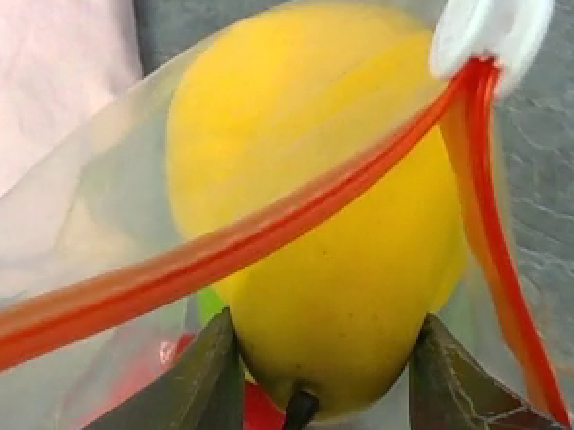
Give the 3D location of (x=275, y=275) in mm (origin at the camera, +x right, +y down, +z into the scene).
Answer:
(-2, 10, 131)

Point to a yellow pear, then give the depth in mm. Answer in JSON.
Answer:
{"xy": [349, 285], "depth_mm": 131}

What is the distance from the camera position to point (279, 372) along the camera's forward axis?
0.135 meters

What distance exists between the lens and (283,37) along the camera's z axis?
0.487ft

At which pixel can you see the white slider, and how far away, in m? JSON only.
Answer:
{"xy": [491, 22], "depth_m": 0.130}

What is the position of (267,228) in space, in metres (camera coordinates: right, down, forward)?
(-0.003, 0.002, 0.126)

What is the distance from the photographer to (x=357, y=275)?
5.16 inches

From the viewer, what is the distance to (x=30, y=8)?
1.312 ft

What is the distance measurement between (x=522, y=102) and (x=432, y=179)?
18.6 centimetres

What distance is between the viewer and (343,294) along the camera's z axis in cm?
13.1

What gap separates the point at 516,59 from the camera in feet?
0.439

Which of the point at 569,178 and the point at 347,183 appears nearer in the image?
the point at 347,183

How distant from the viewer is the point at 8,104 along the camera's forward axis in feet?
1.299

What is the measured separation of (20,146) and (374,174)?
0.301 metres

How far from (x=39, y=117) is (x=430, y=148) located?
291 millimetres

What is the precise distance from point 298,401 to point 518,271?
0.187 meters

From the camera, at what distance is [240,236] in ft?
0.413

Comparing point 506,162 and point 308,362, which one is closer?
point 308,362

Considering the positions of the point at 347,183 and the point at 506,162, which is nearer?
the point at 347,183
